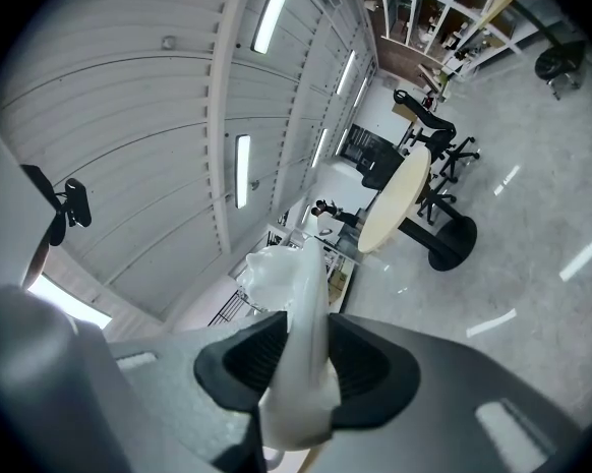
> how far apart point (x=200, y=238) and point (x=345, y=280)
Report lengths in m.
I'd say 2.325 meters.
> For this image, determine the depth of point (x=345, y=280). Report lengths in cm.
246.7 centimeters or so.
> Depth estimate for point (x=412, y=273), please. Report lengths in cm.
I'd say 110.3 centimeters.
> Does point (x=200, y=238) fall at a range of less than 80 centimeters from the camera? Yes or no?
no
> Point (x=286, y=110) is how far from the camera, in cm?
199.8 centimeters from the camera.
